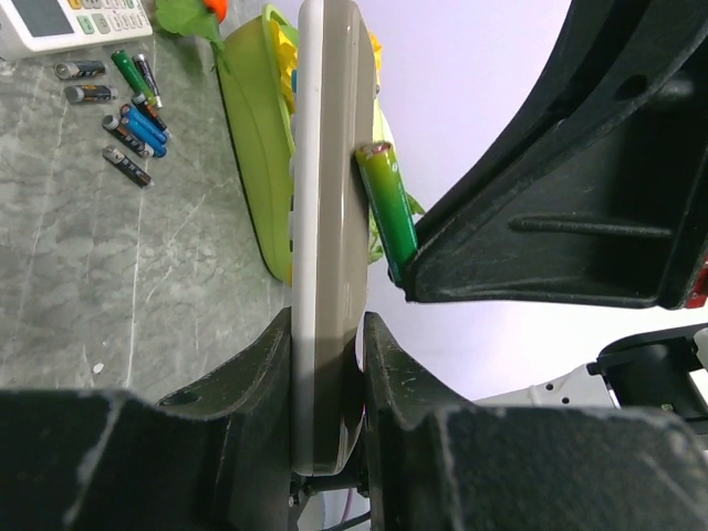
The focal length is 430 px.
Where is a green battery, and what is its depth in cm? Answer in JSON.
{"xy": [387, 204], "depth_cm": 11.6}
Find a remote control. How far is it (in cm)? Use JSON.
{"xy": [326, 278], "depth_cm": 11.1}
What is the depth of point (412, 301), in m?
0.13
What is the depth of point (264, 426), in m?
0.08
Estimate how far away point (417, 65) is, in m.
0.76
